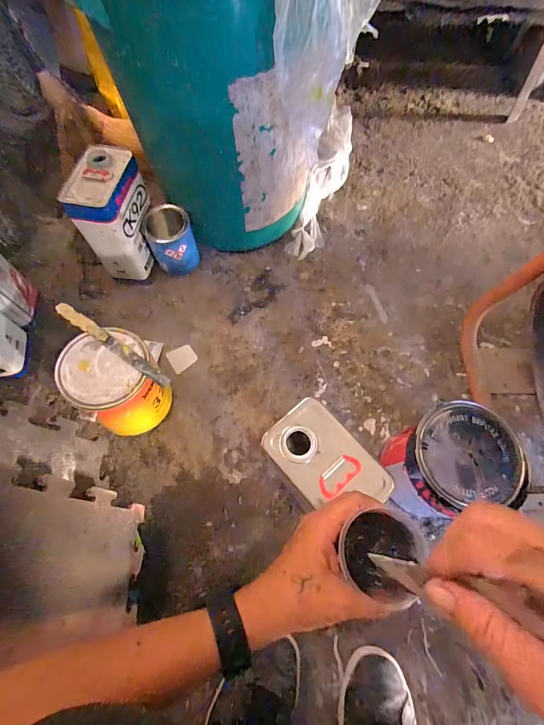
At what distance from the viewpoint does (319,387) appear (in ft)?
2.490

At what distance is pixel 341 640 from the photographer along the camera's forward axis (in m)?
0.581

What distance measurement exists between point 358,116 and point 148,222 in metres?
0.789

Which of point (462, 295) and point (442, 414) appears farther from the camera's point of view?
point (462, 295)

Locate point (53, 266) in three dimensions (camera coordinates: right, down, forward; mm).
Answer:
(-528, -233, 832)

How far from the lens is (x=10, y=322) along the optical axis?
2.235ft

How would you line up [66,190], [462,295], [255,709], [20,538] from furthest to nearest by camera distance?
[462,295] → [66,190] → [255,709] → [20,538]

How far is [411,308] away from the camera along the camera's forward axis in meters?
0.835

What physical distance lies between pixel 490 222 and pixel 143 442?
106.8 centimetres

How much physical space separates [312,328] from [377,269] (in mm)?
241

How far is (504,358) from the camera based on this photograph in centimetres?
77.4

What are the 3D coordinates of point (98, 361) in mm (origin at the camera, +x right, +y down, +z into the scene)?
(-304, -1, 602)

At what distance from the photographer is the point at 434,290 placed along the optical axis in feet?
2.807

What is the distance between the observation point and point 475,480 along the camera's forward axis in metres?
0.486

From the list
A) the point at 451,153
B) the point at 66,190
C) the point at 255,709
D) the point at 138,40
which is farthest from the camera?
the point at 451,153

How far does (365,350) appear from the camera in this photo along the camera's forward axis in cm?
79.3

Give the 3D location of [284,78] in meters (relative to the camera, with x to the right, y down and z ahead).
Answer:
(0.018, -0.403, 0.488)

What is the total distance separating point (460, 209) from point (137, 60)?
0.859m

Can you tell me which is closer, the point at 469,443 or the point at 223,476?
the point at 469,443

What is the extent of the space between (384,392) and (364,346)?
4.55 inches

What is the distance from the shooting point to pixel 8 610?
37.8cm

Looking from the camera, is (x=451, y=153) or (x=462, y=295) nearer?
(x=462, y=295)

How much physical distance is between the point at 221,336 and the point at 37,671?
60.6 cm
